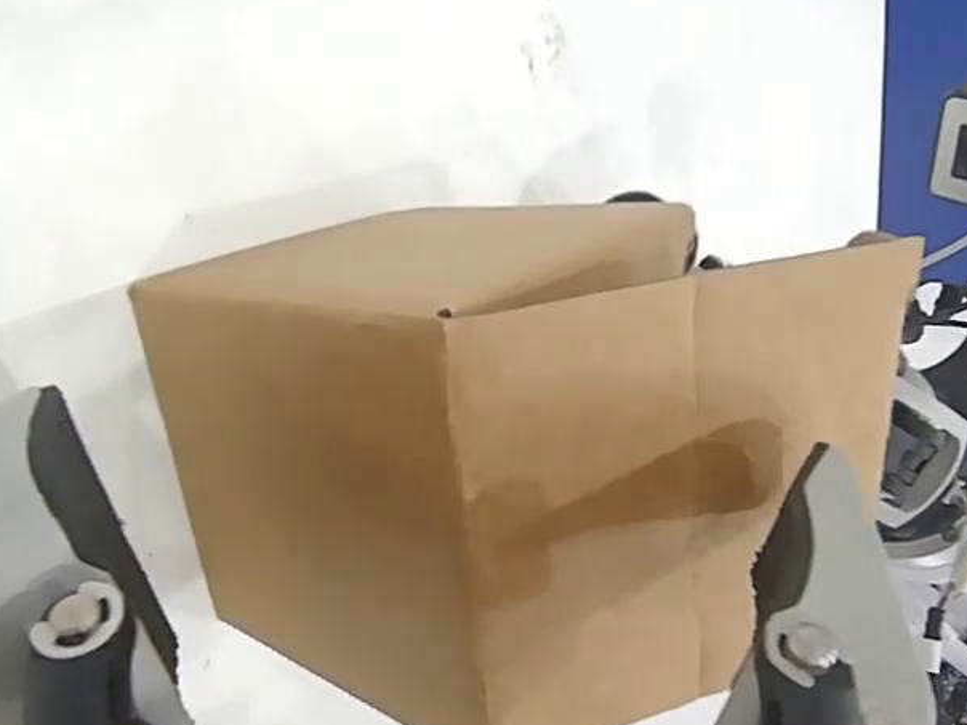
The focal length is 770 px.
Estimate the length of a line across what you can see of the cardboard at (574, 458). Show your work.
Actual size ≈ 14.4 cm
Edges: (200, 555), (892, 377)
Size in pixels = sqrt((892 - 200)^2 + (555 - 377)^2) = 715 px
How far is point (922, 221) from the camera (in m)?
1.096
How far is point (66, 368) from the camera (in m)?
0.142
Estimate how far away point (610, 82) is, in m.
0.268
